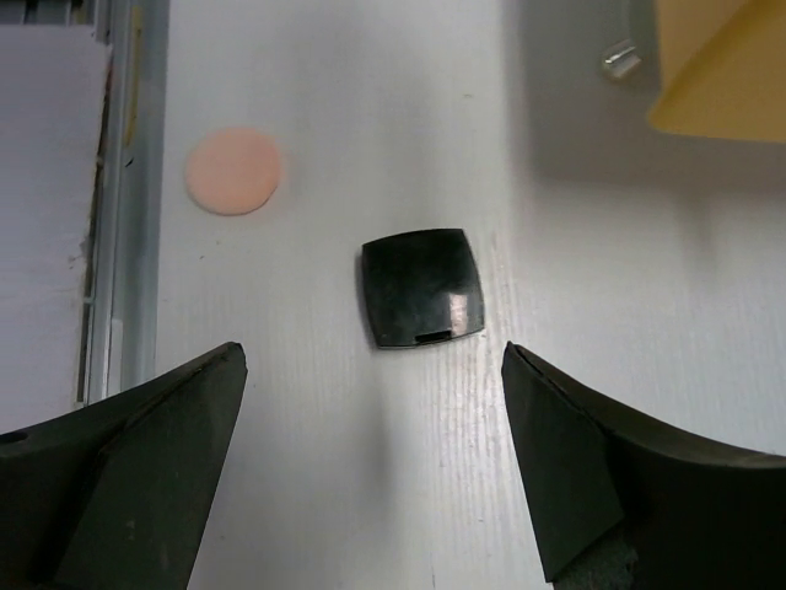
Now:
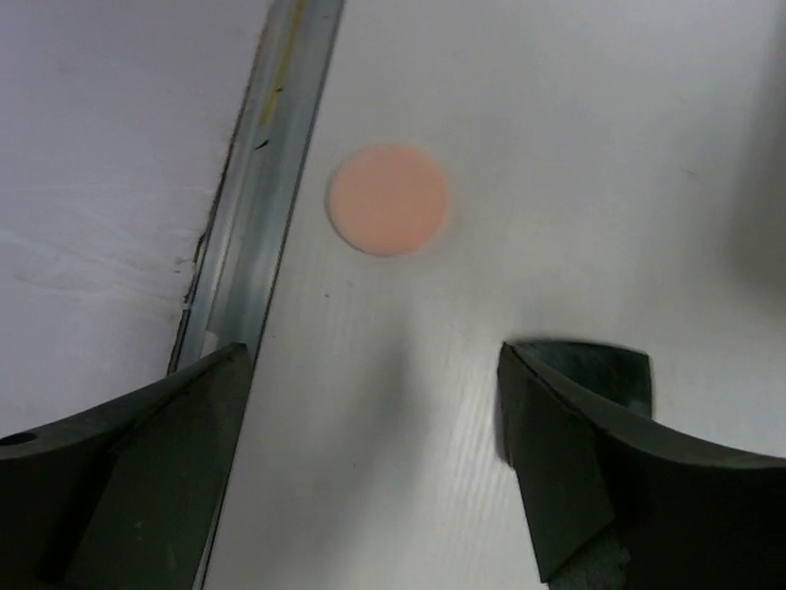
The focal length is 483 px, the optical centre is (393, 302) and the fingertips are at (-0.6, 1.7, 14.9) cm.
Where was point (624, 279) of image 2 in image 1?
[436, 182]
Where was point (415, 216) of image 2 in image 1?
[257, 177]
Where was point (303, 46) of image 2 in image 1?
[148, 84]
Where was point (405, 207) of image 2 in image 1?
[248, 172]
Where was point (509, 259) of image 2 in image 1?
[341, 192]
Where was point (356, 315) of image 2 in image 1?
[229, 266]
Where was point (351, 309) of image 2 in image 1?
[224, 262]
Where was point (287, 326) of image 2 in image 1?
[175, 289]
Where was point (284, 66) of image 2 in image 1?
[135, 100]
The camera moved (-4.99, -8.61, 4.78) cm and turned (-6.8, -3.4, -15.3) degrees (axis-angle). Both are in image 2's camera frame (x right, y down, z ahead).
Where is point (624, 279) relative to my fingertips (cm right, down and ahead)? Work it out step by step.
Match in image 1: (436, 182)
Lens distortion: small
Corrected for the turn = (436, 182) rotated by (6.8, 3.4, 15.3) degrees = (506, 139)
Parallax in y = 139 - 279 = -140 px
Pixels from centre = 139 - 302 = -163 px
Depth = (focal length * move down - pixels from centre * move ahead) / parallax = (483 * (-8.61) - (-163) * 4.78) / (-140) = (-4158.63 - (-779.14)) / (-140) = -3379.49 / (-140) = 24.1 cm
Right of the camera = (x - centre x) * depth / focal length = (624 - 393) * 24.1 / 483 = 11.5 cm
Down from the camera = (y - centre y) * depth / focal length = (279 - 302) * 24.1 / 483 = -1.1 cm
From the fingertips = (right, down, depth) - fingertips = (11.5, -1.1, 24.1) - (-0.6, 1.7, 14.9) = (12.1, -2.8, 9.2) cm
If I closed now, would that point be between the fingertips? no
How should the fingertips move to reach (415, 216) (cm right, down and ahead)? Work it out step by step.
Match in image 1: (257, 177)
Lens distortion: small
Corrected for the turn = (257, 177) rotated by (6.8, 3.4, 15.3) degrees = (328, 87)
Parallax in y = 87 - 216 = -129 px
Pixels from centre = 87 - 302 = -215 px
Depth = (focal length * move down - pixels from centre * move ahead) / parallax = (483 * (-8.61) - (-215) * 4.78) / (-129) = (-4158.63 - (-1027.7)) / (-129) = -3130.93 / (-129) = 24.3 cm
Right of the camera = (x - centre x) * depth / focal length = (415 - 393) * 24.3 / 483 = 1.1 cm
Down from the camera = (y - centre y) * depth / focal length = (216 - 302) * 24.3 / 483 = -4.3 cm
From the fingertips = (right, down, depth) - fingertips = (1.1, -4.3, 24.3) - (-0.6, 1.7, 14.9) = (1.7, -6.0, 9.4) cm
If I closed now, would that point be between the fingertips? no
